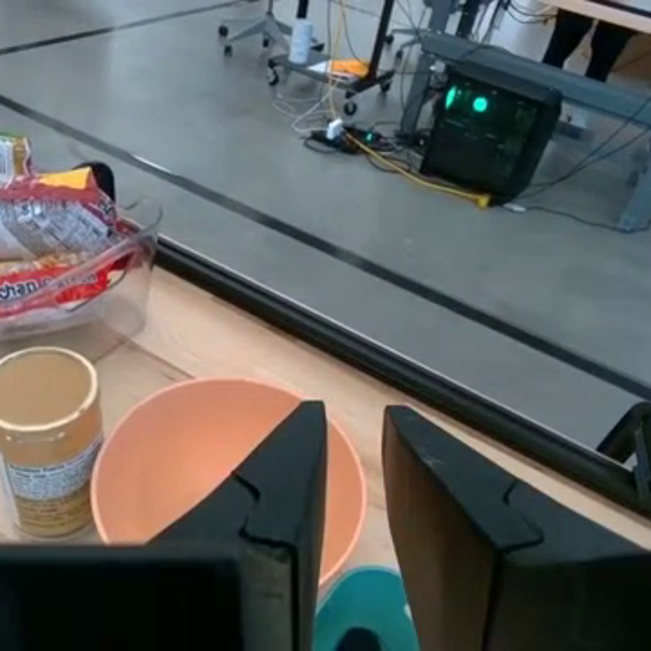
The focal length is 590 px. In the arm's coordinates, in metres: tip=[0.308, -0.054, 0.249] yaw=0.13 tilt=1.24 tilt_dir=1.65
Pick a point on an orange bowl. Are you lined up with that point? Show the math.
Orange bowl: at (190, 433)
Where the gripper would land, going straight down: below the picture
Error right in the picture ≈ -0.053 m
Error up in the picture ≈ 0.176 m
Picture right, in the arm's axes = (cos(yaw), sin(yaw)) = (cos(0.13), sin(0.13)) = (0.992, 0.130)
Picture up, in the arm's axes = (-sin(yaw), cos(yaw)) = (-0.130, 0.992)
Move = error right × picture right + error up × picture up = -0.053 × (0.992, 0.130) + 0.176 × (-0.130, 0.992) = (-0.075, 0.168) m
Target = tip + move = (0.308, -0.054) + (-0.075, 0.168) = (0.233, 0.114) m
Length of the move = √((-0.075)² + 0.168²) = 0.184 m
Lined up (within 0.02 m)? 0.184 ≥ 0.02, so no
